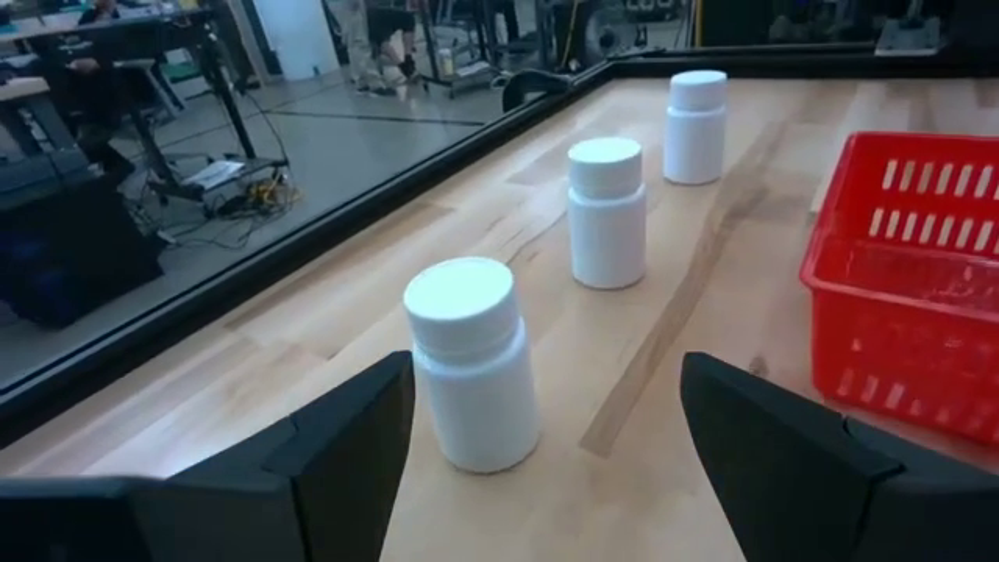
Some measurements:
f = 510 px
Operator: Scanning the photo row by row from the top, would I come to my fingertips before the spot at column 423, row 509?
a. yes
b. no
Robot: a
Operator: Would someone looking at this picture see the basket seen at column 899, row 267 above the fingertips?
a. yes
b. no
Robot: a
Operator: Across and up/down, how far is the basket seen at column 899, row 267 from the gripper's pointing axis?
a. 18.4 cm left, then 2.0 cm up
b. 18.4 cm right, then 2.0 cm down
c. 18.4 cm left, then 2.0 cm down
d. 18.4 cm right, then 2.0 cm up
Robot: b
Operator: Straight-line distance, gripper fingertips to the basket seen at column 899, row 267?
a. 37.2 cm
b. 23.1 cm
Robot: b
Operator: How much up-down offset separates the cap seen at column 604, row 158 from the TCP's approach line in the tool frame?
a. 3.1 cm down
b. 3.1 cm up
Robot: b
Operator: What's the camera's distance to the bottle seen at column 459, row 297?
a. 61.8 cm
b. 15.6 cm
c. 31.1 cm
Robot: b
